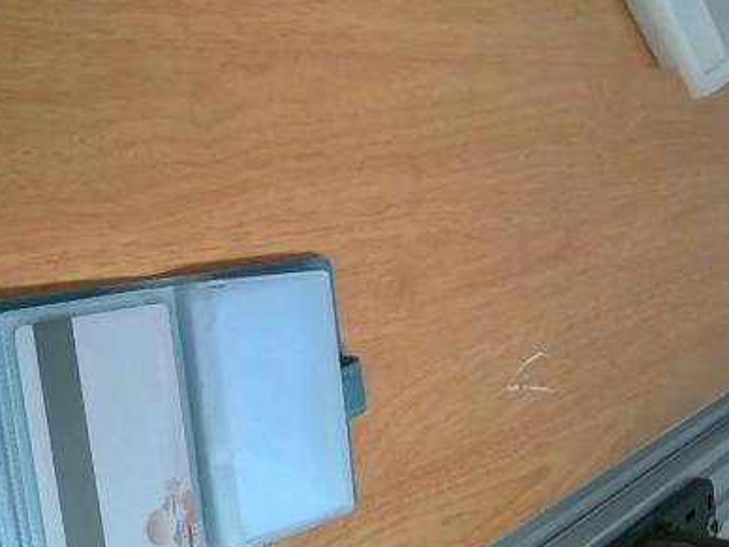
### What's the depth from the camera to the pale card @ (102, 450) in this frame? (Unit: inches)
~8.5 inches

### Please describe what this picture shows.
An open blue-green card holder with a card in one of its sleeves lies on a wood-grain surface, with part of a white plastic object in the top right corner and grey metal edging at the bottom right.

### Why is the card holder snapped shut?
It isn't shut; the card holder is lying open.

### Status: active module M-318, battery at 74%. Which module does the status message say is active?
The active module is M-318.

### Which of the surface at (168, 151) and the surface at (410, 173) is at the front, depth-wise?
the surface at (168, 151)

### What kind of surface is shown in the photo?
A wood-grain tabletop

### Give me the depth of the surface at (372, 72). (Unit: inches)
~12.9 inches

